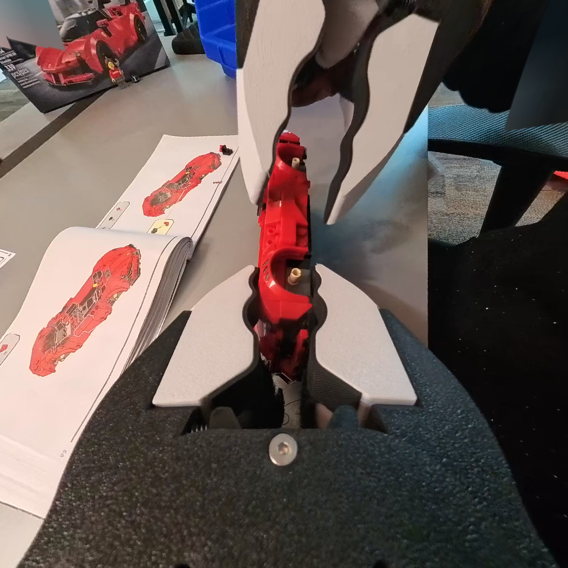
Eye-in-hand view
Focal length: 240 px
[request] is the carpeted floor at column 461, row 184 more distant from the lens than the smooth grey table at column 159, row 123
Yes or no?
[reply] yes
[request] Now find how far the smooth grey table at column 159, row 123 is from the carpeted floor at column 461, row 184. Answer in cm. Roughly is fine.
[reply] 131 centimeters
[request] How far away from the viewer does the spot at column 193, row 263 sit in cm? Roughly is fine.
[reply] 21 centimeters
[request] How far would I have to move to get from the spot at column 179, row 323 to the spot at column 172, row 515 in a straight line in cm? Roughly is fine.
[reply] 6 centimeters
[request] Determine whether the spot at column 172, row 515 is located at a distance greater than 2 centimeters from the camera. Yes or no?
[reply] yes
[request] farther from camera: the spot at column 25, row 108 or the spot at column 349, row 215?
[reply] the spot at column 25, row 108
[request] If I drew a straight line from the spot at column 67, row 341 to the spot at column 372, row 172, how long would it be in cm? Roughly is fine.
[reply] 24 centimeters
